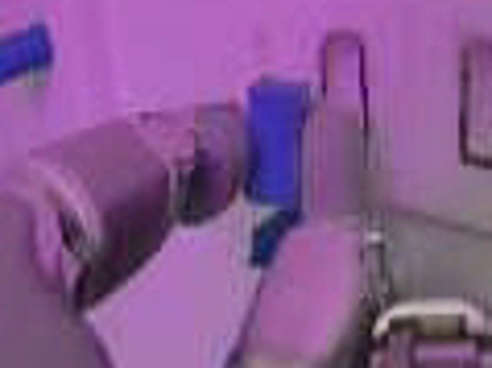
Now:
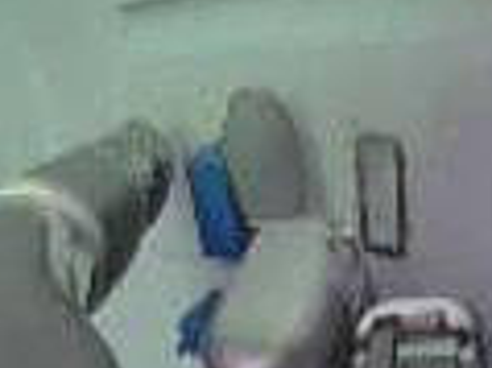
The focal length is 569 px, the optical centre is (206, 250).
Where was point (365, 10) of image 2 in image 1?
out of view
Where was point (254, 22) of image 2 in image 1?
out of view
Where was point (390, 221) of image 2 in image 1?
out of view
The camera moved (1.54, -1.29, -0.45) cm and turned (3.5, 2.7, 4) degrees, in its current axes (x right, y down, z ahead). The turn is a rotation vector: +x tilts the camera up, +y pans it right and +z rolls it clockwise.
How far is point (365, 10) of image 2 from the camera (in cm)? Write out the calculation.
Same point in image 1: out of view, so can't triangulate
Depth by eye ≈ 11.7 cm
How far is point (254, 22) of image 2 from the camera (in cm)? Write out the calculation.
Same point in image 1: out of view, so can't triangulate
Depth by eye ≈ 13.9 cm
